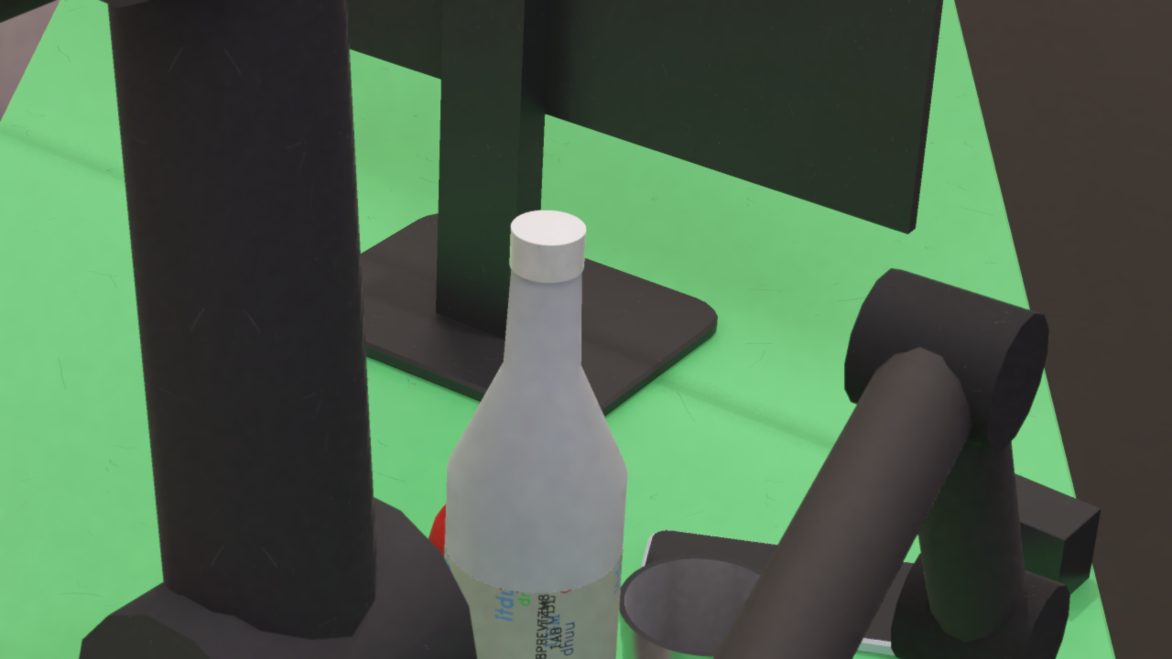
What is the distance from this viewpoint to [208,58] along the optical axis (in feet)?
2.796

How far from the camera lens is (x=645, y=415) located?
1.538 meters

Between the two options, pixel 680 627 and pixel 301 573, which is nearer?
pixel 301 573

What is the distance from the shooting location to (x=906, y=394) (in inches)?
38.22

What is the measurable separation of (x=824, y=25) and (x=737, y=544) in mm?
274

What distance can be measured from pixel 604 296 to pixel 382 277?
136 mm

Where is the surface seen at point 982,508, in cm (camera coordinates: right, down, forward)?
(15.4, 7.0, 105.2)

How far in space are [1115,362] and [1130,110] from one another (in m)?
0.774

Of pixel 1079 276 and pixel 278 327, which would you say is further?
pixel 1079 276

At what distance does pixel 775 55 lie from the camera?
1430mm

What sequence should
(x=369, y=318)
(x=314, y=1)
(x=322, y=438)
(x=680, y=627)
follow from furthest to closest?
(x=369, y=318) > (x=680, y=627) > (x=322, y=438) > (x=314, y=1)

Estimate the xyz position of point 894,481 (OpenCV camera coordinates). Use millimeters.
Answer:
(108, 53, 946)

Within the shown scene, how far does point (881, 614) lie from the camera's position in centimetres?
136.6

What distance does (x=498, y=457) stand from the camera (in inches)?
43.58

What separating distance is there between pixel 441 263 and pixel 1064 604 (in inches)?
21.64

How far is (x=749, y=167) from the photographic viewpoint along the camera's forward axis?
1.469 meters

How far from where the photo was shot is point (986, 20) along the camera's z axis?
14.188 ft
